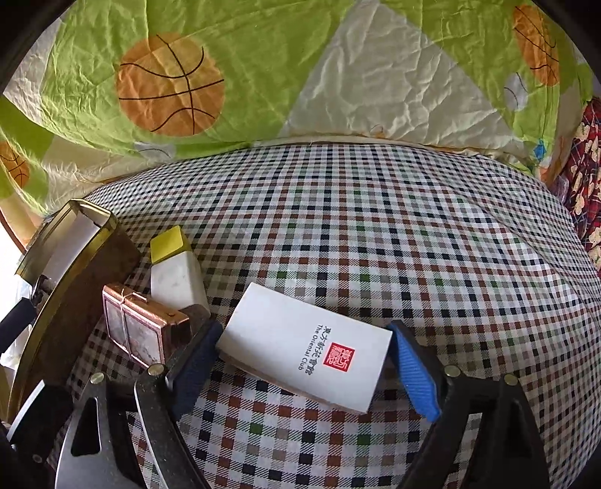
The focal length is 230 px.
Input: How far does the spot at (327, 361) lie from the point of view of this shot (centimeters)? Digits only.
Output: 9.4
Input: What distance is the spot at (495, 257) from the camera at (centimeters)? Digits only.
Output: 14.7
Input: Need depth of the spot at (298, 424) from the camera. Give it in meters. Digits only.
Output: 0.094
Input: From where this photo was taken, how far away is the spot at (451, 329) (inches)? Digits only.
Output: 4.6
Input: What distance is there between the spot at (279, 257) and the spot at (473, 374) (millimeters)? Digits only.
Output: 153
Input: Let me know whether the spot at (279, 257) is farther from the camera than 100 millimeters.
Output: Yep.
